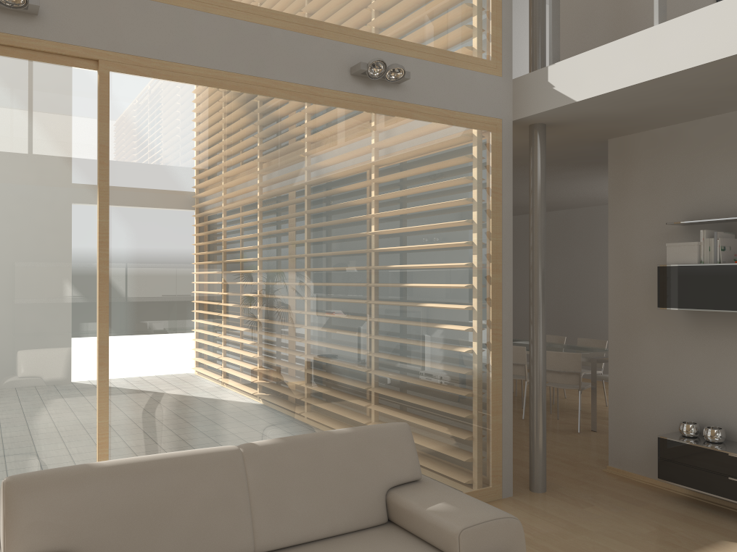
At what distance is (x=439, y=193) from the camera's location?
429 centimetres

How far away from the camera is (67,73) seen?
3.14 metres

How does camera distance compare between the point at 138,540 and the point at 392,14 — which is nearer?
the point at 138,540

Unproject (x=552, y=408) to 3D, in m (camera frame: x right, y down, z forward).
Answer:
(2.23, 1.60, 7.79)

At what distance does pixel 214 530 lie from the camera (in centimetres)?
254

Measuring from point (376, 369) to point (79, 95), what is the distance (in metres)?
2.25

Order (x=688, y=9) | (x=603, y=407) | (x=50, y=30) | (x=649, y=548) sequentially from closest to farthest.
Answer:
(x=50, y=30) → (x=649, y=548) → (x=688, y=9) → (x=603, y=407)

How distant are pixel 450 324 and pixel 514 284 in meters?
7.45

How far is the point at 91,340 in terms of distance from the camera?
10.5 feet

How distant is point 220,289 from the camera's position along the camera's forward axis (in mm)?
3512

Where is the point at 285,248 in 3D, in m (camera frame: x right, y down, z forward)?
(-0.48, -0.16, 3.71)

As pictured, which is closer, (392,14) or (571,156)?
(392,14)

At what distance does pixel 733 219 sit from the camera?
422 cm

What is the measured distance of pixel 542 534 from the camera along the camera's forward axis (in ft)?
12.9

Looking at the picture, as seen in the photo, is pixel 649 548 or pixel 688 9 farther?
pixel 688 9

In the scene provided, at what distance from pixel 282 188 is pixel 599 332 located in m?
7.54

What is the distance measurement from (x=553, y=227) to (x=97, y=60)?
873cm

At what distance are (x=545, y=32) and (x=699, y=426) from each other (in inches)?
119

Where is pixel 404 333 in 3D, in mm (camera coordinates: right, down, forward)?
(231, 371, 4137)

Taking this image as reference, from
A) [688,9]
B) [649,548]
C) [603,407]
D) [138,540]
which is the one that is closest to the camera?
[138,540]

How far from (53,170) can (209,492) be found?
1.72 m

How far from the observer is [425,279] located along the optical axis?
13.9ft

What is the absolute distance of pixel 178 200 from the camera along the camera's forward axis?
3394mm
